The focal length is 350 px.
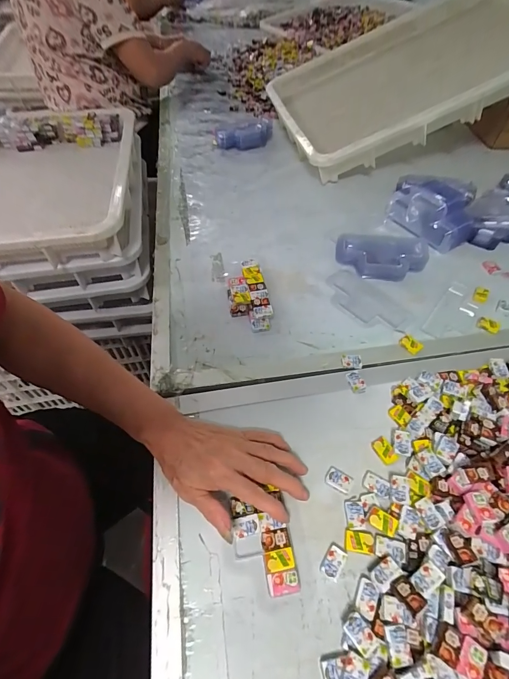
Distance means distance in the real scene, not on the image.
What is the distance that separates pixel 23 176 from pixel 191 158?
36.1 cm

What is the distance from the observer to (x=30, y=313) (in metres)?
0.34

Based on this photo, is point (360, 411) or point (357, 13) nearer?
point (360, 411)

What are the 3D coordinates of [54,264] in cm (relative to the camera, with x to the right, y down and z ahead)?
(-31.9, -12.0, 55.1)

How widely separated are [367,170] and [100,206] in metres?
0.57

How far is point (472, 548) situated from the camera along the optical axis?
0.998ft

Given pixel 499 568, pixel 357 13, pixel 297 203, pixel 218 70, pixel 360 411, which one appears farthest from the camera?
pixel 357 13

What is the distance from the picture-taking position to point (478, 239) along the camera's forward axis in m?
0.61

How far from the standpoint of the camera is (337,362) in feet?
1.48

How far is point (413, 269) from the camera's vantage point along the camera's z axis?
551 millimetres

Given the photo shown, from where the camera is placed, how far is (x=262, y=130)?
0.80m

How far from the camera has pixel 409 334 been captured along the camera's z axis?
0.48 meters

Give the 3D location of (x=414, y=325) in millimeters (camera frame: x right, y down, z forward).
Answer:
(226, -20, 489)

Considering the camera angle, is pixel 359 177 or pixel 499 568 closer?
pixel 499 568

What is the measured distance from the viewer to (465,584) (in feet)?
0.95

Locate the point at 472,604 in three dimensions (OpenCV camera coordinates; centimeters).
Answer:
(17.5, 21.3, 27.8)

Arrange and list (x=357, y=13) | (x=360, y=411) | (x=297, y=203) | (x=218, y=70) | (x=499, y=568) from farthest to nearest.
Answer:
(x=357, y=13)
(x=218, y=70)
(x=297, y=203)
(x=360, y=411)
(x=499, y=568)

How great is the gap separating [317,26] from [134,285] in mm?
1157

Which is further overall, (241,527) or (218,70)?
(218,70)

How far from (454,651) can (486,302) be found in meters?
0.43

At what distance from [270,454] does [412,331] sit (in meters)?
0.28

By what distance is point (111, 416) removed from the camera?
35.4 centimetres

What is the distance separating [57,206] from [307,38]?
103.4 cm
